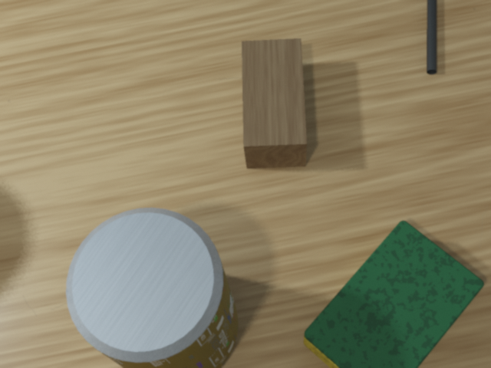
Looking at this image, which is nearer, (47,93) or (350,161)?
(350,161)

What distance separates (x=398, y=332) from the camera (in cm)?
40.3

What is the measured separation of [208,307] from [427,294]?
14.1 centimetres

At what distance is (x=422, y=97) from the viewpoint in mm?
490

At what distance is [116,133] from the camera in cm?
49.3

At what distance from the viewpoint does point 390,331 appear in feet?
1.323

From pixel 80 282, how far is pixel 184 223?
5.5 centimetres

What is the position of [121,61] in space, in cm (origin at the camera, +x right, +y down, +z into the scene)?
(-8.7, -8.6, 51.4)

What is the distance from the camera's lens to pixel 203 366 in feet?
1.276

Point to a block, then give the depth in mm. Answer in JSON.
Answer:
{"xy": [273, 103], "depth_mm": 456}

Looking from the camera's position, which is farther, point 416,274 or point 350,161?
point 350,161

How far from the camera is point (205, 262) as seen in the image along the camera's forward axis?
13.43 inches

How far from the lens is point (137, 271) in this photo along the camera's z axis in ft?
1.120

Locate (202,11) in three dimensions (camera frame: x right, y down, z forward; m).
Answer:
(-0.030, -0.124, 0.526)

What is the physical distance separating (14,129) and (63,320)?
138 millimetres

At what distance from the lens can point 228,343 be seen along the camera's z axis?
0.404m

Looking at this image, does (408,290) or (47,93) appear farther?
(47,93)

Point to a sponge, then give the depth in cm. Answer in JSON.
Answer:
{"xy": [393, 305], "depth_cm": 40.9}

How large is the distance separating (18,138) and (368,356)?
0.271 meters
